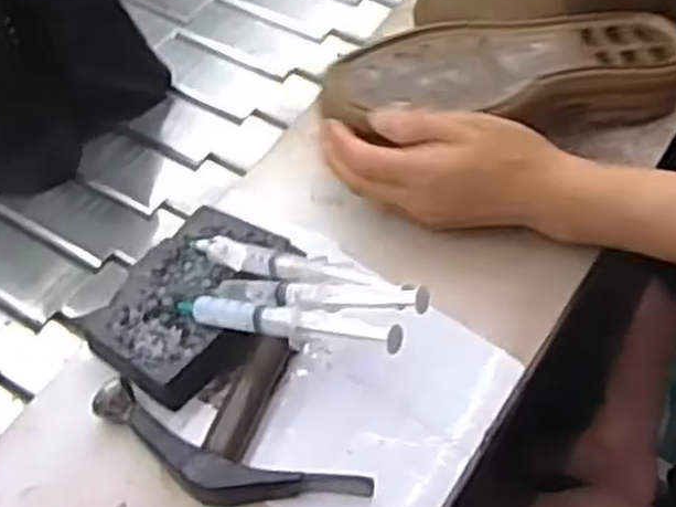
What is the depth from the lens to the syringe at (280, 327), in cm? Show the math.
Edge pixels: (187, 311), (403, 333)
True span across the line of sight ≈ 12.6 cm
Span in pixels = √((403 - 187)² + (333 - 311)²) = 217 px
Focal length ≈ 870 px
Depth = focal length × true span / span in pixels = 870 × 12.6 / 217 = 50.5 cm
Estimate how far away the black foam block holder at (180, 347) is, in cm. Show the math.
Edge pixels: (119, 377), (273, 232)
True span across the line of sight ≈ 13.7 cm
Span in pixels = √((273 - 119)² + (377 - 232)²) = 212 px
Depth = focal length × true span / span in pixels = 870 × 13.7 / 212 = 56.2 cm
